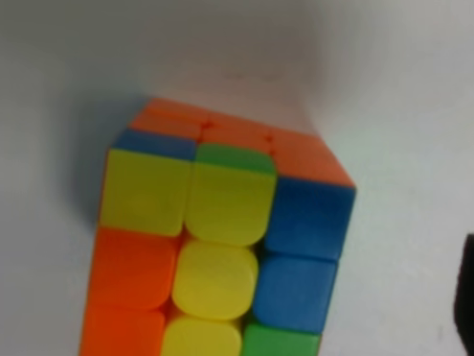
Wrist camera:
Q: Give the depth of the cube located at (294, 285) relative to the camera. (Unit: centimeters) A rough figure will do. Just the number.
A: 14
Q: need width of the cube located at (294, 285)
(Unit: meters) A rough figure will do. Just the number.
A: 0.02
